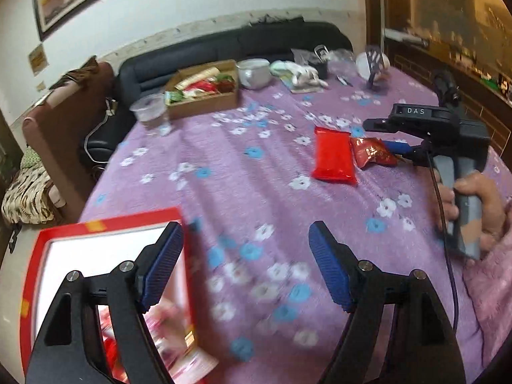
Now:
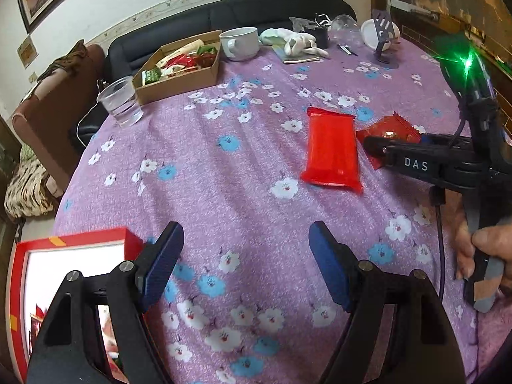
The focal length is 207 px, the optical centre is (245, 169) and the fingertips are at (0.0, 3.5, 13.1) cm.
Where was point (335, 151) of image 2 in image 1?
[336, 156]
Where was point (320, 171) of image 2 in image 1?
[325, 170]
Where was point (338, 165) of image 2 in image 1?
[338, 166]
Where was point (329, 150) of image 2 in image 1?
[331, 156]
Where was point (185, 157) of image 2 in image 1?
[218, 162]
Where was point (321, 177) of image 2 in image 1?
[327, 174]
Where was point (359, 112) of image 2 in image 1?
[353, 130]
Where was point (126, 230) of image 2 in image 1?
[176, 212]
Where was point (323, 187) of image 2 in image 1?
[328, 181]
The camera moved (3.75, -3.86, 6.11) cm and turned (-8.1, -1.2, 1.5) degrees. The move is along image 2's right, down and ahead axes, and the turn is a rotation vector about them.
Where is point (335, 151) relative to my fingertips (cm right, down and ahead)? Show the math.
Same point in image 1: (336, 156)
Lens distortion: small
Corrected for the turn = (336, 156) rotated by (8.1, 1.2, -1.5) degrees = (342, 123)
Parallax in y = 123 - 151 = -28 px
Pixels from centre = 123 - 169 = -46 px
Depth = (focal length * move down - pixels from centre * move ahead) / parallax = (207 * (-3.86) - (-46) * 6.11) / (-28) = (-799.02 - (-281.06)) / (-28) = -517.96 / (-28) = 18.5 cm
Right of the camera: about 8.6 cm
Down from the camera: about -1.8 cm
From the fingertips = (right, down, depth) - fingertips = (8.6, -1.8, 18.5) - (0.0, 3.5, 13.1) = (8.6, -5.3, 5.4) cm
Between the fingers? no
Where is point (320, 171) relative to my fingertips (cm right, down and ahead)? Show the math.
Same point in image 1: (325, 170)
Lens distortion: small
Corrected for the turn = (325, 170) rotated by (8.1, 1.2, -1.5) degrees = (330, 138)
Parallax in y = 138 - 171 = -33 px
Pixels from centre = 138 - 169 = -31 px
Depth = (focal length * move down - pixels from centre * move ahead) / parallax = (207 * (-3.86) - (-31) * 6.11) / (-33) = (-799.02 - (-189.41)) / (-33) = -609.61 / (-33) = 18.5 cm
Right of the camera: about 7.0 cm
Down from the camera: about 0.2 cm
From the fingertips = (right, down, depth) - fingertips = (7.0, 0.2, 18.5) - (0.0, 3.5, 13.1) = (7.0, -3.3, 5.4) cm
Between the fingers? no
